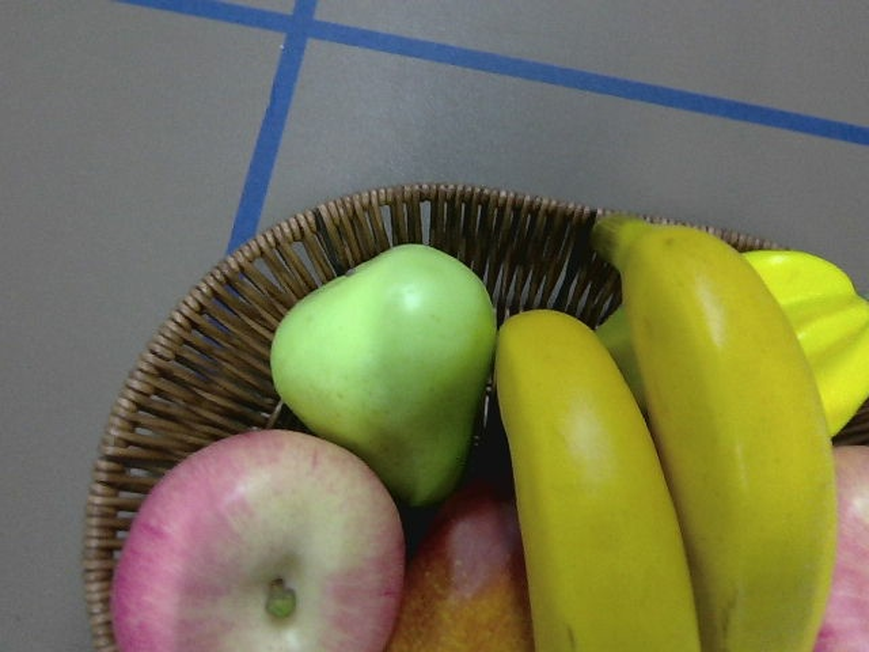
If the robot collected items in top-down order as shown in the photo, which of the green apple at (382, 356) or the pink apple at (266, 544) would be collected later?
the pink apple

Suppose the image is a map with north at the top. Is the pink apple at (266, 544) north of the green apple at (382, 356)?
no

